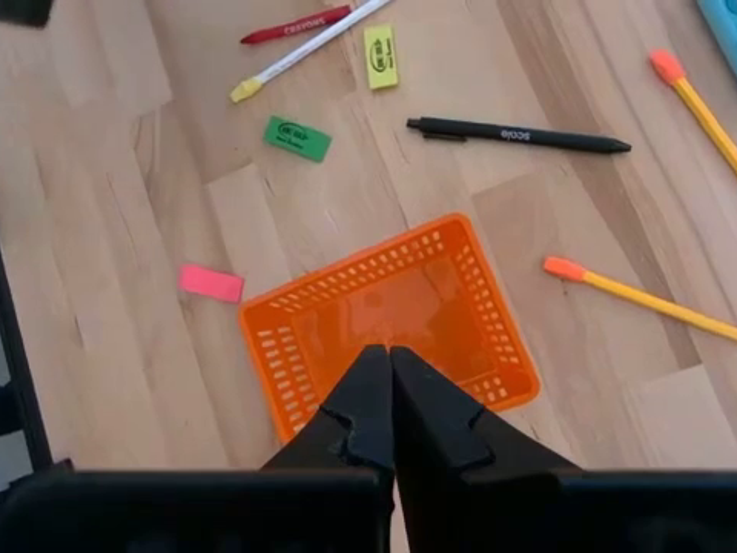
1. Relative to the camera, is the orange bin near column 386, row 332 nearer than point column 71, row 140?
Yes
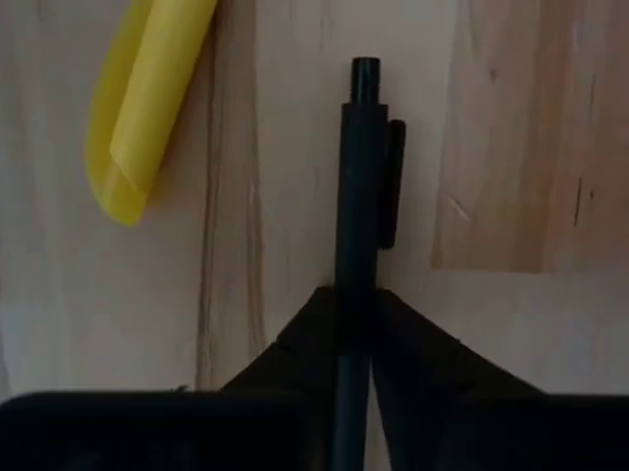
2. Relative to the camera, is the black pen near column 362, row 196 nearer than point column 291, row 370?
No
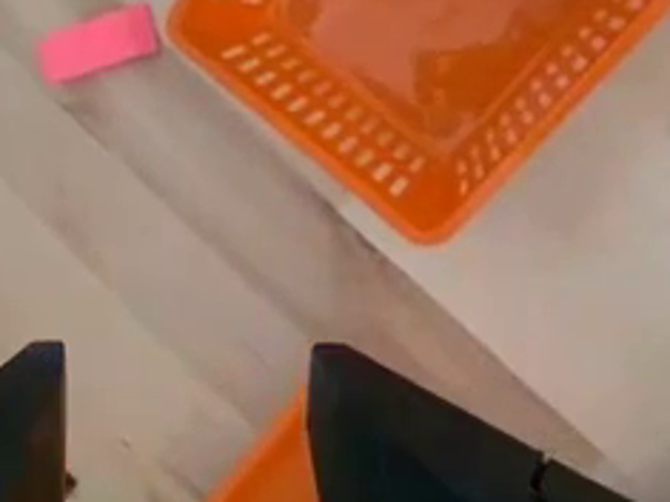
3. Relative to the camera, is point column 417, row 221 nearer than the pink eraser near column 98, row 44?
Yes
